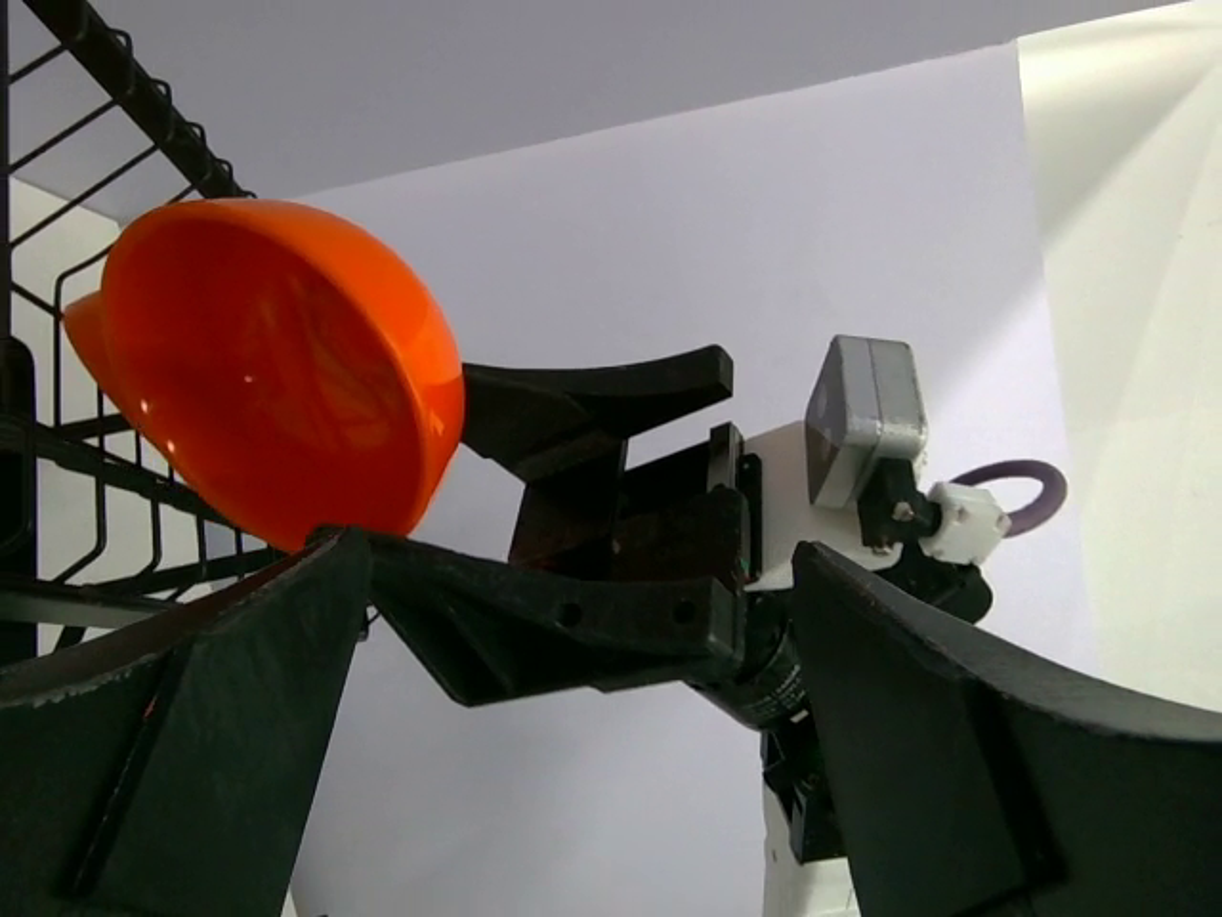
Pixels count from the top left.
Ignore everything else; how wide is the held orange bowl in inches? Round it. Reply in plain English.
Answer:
It measures about 4 inches.
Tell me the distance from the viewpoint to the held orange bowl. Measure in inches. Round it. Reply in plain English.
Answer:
The held orange bowl sits about 10 inches away.
